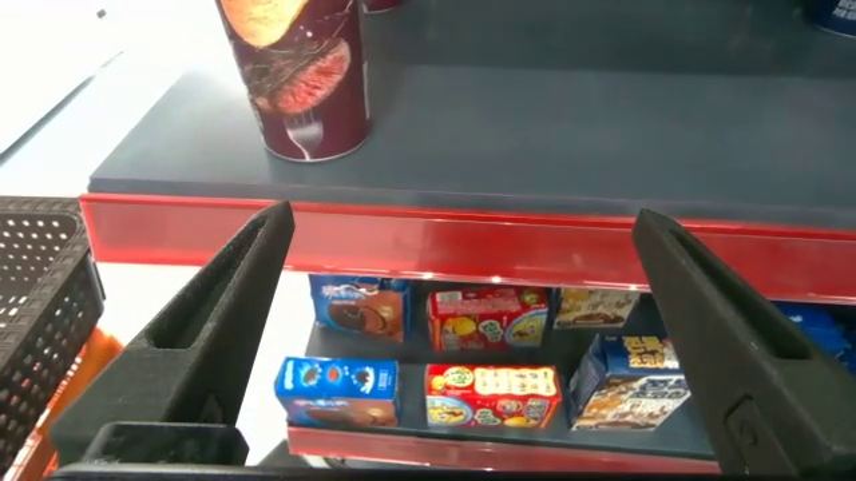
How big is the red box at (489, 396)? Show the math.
Physical size ≈ 13.1 cm
Edge pixels: (427, 396), (561, 396)
Size in pixels = 561 − 427 = 134 px
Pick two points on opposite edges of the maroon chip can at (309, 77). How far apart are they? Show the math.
Physical size ≈ 5.7 cm
Edge pixels: (246, 82), (364, 73)
Size in pixels = √((364 − 246)² + (82 − 73)²) = 118 px
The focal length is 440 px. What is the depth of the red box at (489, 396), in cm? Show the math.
Distance = focal length × physical size ÷ size in pixels = 440 × 13.1 ÷ 134 = 43.0 cm
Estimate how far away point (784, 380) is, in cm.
7.2
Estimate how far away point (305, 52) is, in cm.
19.3
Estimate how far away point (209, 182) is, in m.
0.221
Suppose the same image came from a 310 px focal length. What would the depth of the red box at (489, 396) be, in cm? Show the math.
Distance = focal length × physical size ÷ size in pixels = 310 × 13.1 ÷ 134 = 30.3 cm
